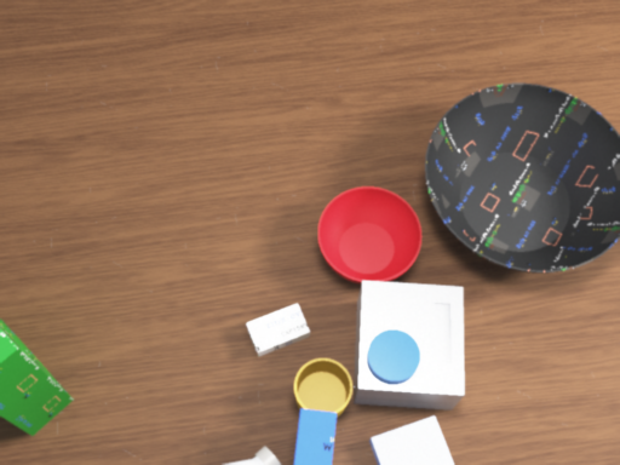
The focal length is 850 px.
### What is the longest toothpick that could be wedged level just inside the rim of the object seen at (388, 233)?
Approx. 11.1 cm

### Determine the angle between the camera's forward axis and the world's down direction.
Approx. 23°

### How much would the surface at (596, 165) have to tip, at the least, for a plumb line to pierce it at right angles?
Approx. 52°

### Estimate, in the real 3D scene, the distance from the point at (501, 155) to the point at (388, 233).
Approx. 17.3 cm

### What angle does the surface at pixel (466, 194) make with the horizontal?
Approx. 2°

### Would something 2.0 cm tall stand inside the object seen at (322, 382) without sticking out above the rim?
Yes

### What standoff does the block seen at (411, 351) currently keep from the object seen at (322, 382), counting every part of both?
Approx. 0.4 cm

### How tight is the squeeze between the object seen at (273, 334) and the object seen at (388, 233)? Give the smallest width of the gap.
Approx. 5.4 cm

